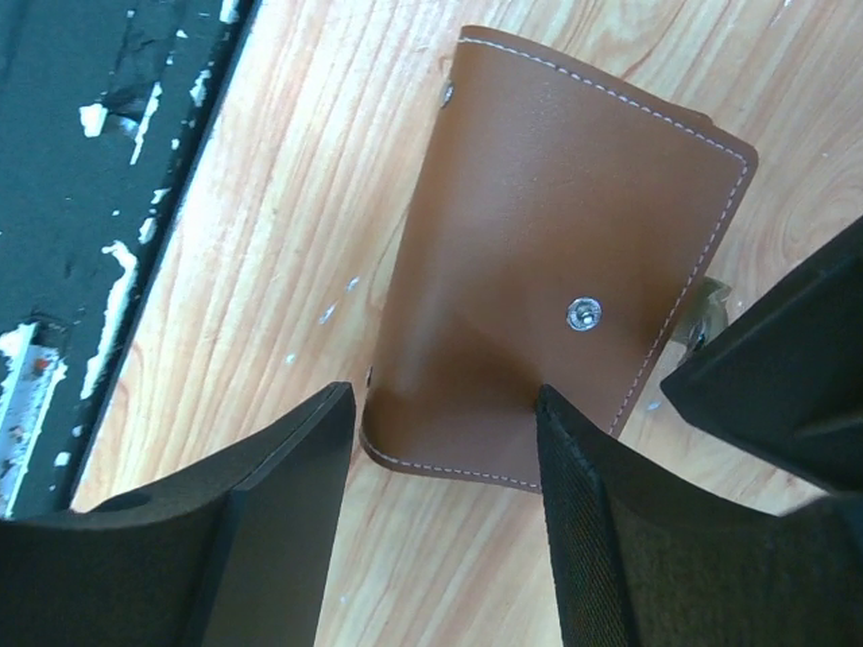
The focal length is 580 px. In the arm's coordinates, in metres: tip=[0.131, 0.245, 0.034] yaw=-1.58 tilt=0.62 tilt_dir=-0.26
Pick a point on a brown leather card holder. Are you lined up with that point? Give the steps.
Brown leather card holder: pixel (584, 181)
Going straight down, the gripper lands at: (439, 396)
Offset right in the image ≈ 0.034 m
Offset up in the image ≈ 0.053 m
Image right, in the arm's axes = (cos(yaw), sin(yaw)) = (cos(-1.58), sin(-1.58)) = (-0.009, -1.000)
Image up, in the arm's axes = (-sin(yaw), cos(yaw)) = (1.000, -0.009)
Move = offset right * image right + offset up * image up = 0.034 * (-0.009, -1.000) + 0.053 * (1.000, -0.009) = (0.053, -0.034) m
Goal = tip + move = (0.131, 0.245) + (0.053, -0.034) = (0.184, 0.211) m
Length of the move = sqrt(0.053^2 + (-0.034)^2) = 0.063 m
Lined up (within 0.02 m)? 0.063 >= 0.02, so no
